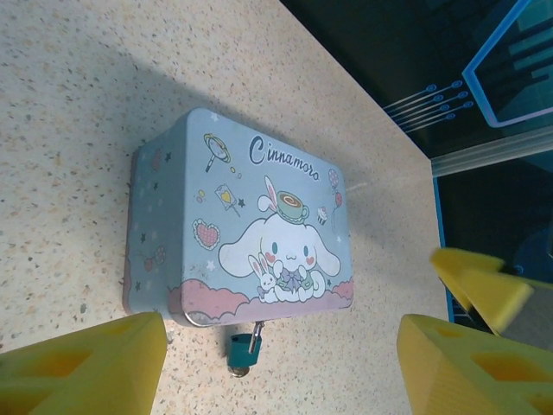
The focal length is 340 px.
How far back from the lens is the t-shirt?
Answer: No t-shirt visible.
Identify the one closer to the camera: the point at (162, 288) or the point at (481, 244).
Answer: The point at (162, 288).
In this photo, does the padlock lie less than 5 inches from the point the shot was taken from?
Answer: No.
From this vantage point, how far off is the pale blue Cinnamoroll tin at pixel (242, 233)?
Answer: 8.3 inches.
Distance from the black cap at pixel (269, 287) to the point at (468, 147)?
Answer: Can't see any black cap.
